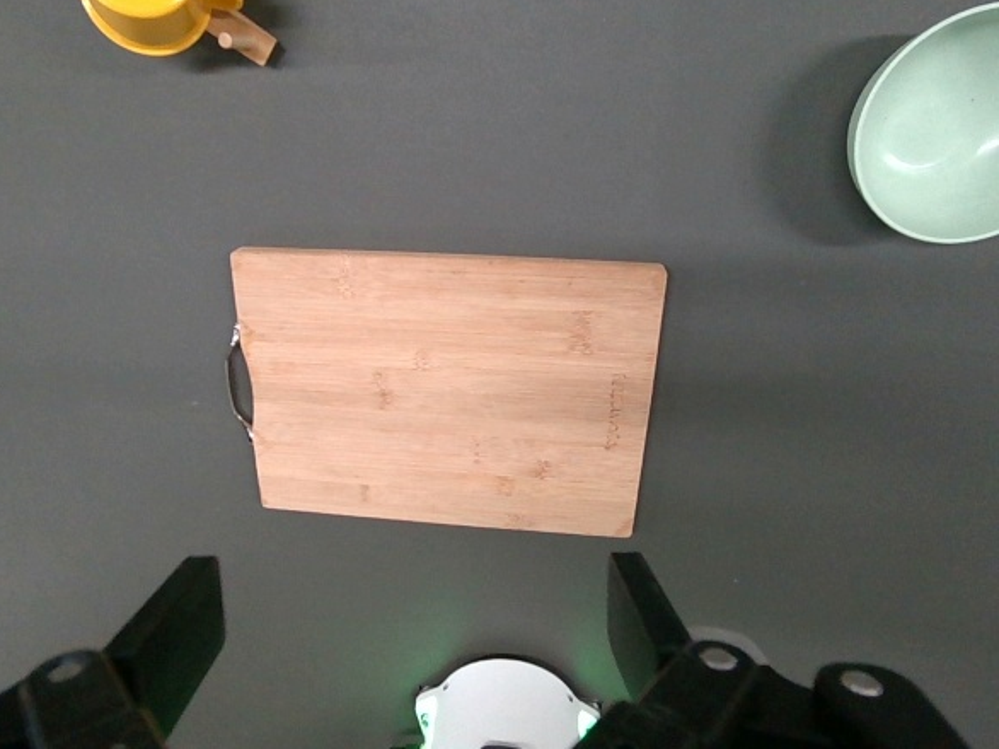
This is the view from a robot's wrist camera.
The approach depth from the fingertips to the wooden cutting board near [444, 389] is about 14.6 inches.
